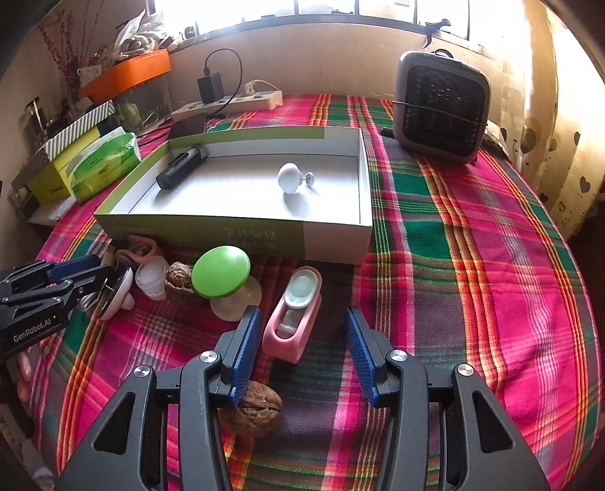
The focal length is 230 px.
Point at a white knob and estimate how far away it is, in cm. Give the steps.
Position in the image: (290, 178)
Opposite edges: (288, 162), (299, 186)
Size in the image = √((299 − 288)² + (186 − 162)²) = 26 px
Actual size ≈ 2.2 cm
Depth = focal length × actual size ÷ size in the image = 230 × 2.2 ÷ 26 = 19.5 cm
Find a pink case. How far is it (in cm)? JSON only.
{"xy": [293, 321], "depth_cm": 11.0}
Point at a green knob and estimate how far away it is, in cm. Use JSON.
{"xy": [221, 271], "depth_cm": 11.5}
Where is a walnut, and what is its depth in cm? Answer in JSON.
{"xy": [180, 280], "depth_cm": 11.9}
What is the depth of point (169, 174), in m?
0.212
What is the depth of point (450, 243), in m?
0.154
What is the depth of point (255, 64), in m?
0.434
